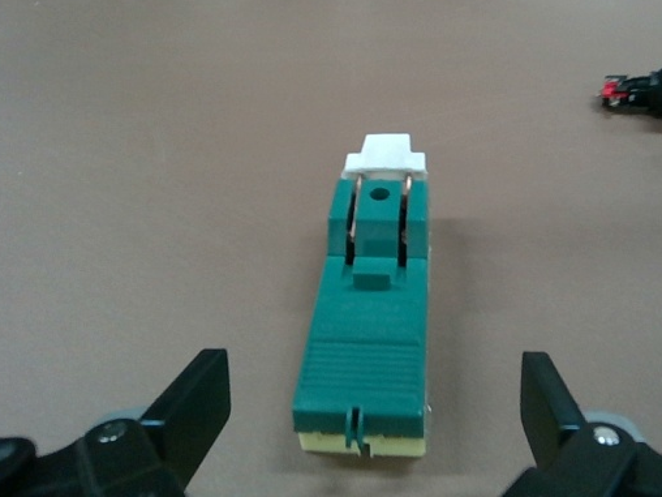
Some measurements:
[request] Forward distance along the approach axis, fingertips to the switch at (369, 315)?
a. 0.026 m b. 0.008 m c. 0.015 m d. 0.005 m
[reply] a. 0.026 m
